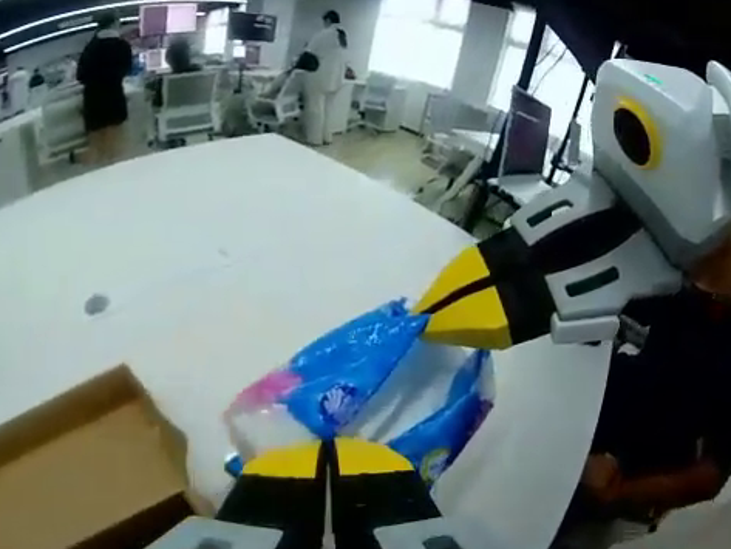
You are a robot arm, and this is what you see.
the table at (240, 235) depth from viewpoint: 0.522 m
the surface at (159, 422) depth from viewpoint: 0.188 m
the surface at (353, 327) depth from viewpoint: 0.157 m
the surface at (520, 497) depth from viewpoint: 0.266 m
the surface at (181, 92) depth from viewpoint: 1.848 m
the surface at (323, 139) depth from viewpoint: 3.552 m
